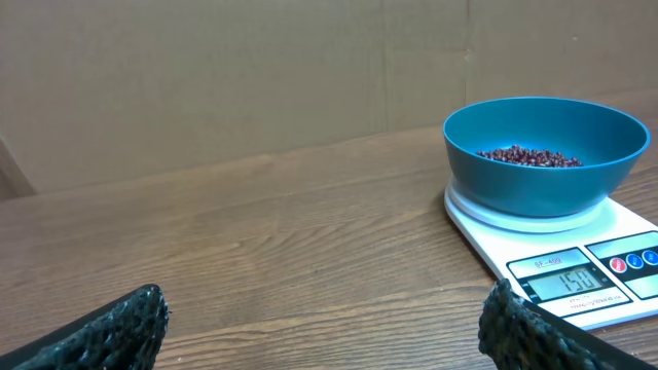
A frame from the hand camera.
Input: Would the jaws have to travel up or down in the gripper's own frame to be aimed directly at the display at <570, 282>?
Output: down
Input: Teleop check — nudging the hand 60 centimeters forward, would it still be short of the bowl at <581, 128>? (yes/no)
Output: no
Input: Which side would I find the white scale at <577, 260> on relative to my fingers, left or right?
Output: right
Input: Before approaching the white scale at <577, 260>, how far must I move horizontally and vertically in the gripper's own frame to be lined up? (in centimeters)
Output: 20.5 centimeters right; 10.4 centimeters down
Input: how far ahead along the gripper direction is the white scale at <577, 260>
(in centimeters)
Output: approximately 14.9 centimeters
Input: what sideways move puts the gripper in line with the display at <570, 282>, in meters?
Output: 0.190 meters right
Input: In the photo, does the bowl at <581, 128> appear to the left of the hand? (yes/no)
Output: no
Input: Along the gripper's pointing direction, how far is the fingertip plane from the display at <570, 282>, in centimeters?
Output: approximately 13.1 centimeters
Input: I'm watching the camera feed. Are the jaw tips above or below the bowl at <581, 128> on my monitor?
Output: below
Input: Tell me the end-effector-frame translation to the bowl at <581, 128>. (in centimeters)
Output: 26.5 centimeters right; 2.7 centimeters down; 27.1 centimeters forward
